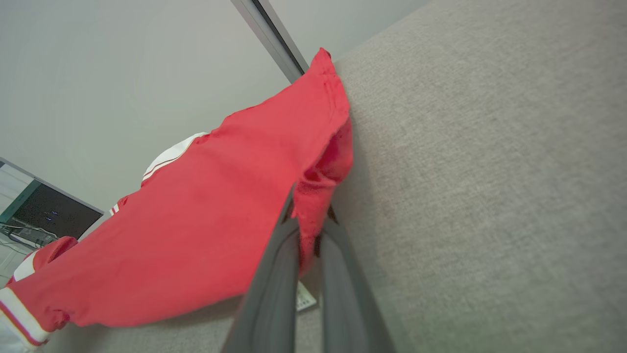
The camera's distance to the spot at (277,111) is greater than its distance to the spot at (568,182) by 15 centimeters.
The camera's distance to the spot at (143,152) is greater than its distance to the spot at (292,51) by 19 centimeters.
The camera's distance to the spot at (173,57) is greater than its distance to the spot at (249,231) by 41 centimeters.
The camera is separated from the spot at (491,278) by 9 centimeters.
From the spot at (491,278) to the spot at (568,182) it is 5 centimeters.
